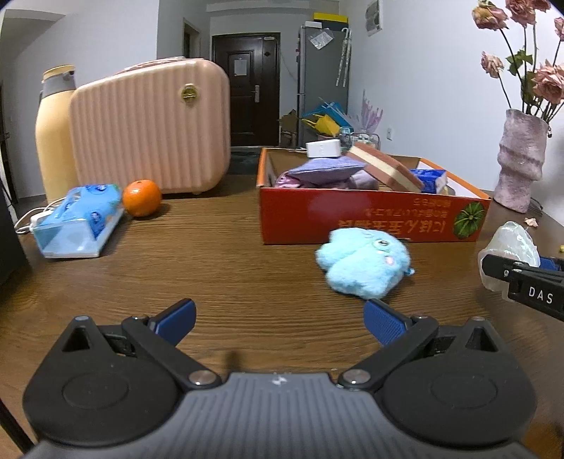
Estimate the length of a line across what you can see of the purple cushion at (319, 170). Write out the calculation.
Actual span: about 9.7 cm
Opposite edges: (287, 173), (364, 168)
Span in pixels = sqrt((364 - 287)^2 + (173 - 168)^2) = 77 px
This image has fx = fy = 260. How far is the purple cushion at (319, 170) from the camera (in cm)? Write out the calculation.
Distance = focal length * actual span / span in pixels = 260 * 9.7 / 77 = 32.8 cm
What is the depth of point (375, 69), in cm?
180.1
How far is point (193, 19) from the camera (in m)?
2.64
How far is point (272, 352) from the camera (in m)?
0.18
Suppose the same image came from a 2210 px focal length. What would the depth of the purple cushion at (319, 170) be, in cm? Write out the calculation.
Distance = focal length * actual span / span in pixels = 2210 * 9.7 / 77 = 278.4 cm
